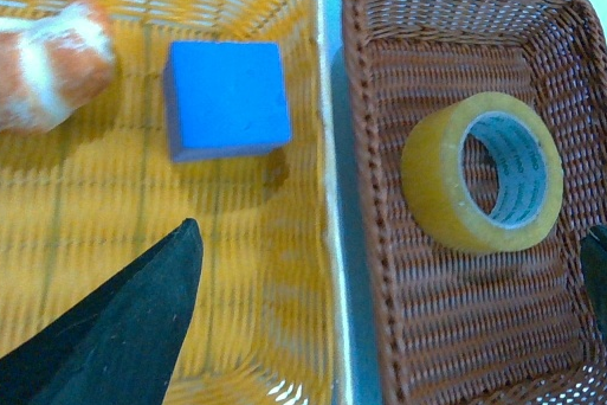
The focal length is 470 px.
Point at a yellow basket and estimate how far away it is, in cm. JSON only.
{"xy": [69, 201], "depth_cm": 26.1}
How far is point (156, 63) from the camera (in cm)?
29.9
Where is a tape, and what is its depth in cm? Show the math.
Position in the image: (518, 142)
Edges: (409, 208), (556, 149)
Span in the image = √((556 - 409)² + (208 - 149)²) = 158 px
Physical span ≈ 11.9 cm
Depth = focal length × physical span / span in the image = 470 × 11.9 / 158 = 35.4 cm
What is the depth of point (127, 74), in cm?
29.1
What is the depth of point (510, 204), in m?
0.359
